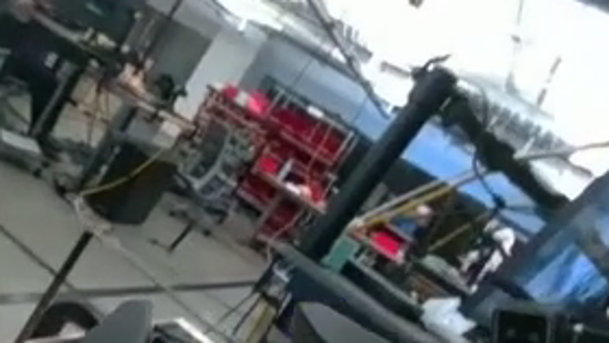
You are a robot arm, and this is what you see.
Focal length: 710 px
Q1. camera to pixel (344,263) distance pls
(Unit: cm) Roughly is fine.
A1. Around 141 centimeters.

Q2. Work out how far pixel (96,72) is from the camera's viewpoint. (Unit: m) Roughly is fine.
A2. Around 5.10 meters.

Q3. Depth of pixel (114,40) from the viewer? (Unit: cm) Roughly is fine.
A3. Around 521 centimeters.

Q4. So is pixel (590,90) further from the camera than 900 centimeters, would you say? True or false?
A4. False.

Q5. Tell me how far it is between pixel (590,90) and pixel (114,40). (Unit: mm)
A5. Around 3257 millimeters.

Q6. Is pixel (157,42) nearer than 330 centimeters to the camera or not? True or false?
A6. False.

